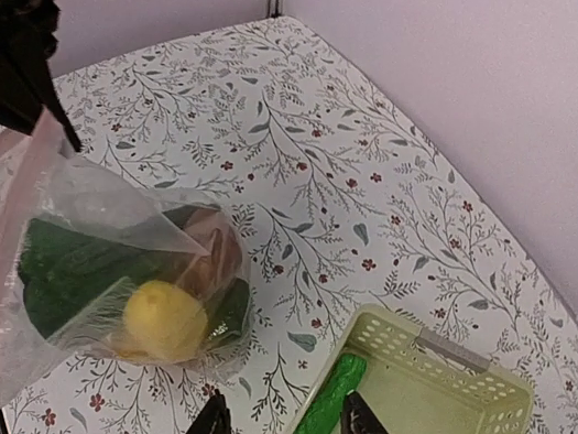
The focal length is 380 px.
<question>Give me the range from the camera to the spot at pixel (137, 413).</question>
<answer>327 millimeters.</answer>
<question>Give me the range from the camera to the spot at pixel (538, 147).</question>
<answer>417 millimeters.</answer>
<question>Give me the range from the camera to the spot at pixel (307, 85).</question>
<answer>640 millimeters.</answer>
<question>Give me the range from the camera to the spot at pixel (137, 32).</question>
<answer>706 millimeters.</answer>
